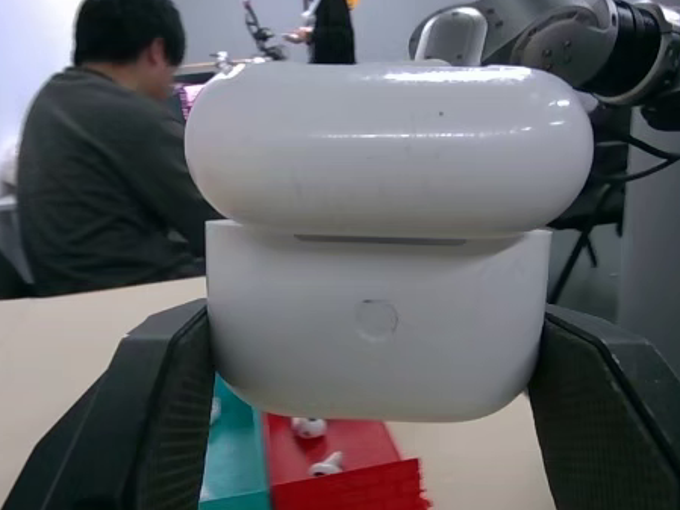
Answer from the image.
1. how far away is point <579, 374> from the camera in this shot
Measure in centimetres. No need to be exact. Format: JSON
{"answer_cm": 8}
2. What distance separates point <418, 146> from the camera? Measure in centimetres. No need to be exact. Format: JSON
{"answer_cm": 8}
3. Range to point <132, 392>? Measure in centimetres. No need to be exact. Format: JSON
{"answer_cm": 7}
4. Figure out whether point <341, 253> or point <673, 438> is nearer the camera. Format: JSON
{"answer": "point <673, 438>"}
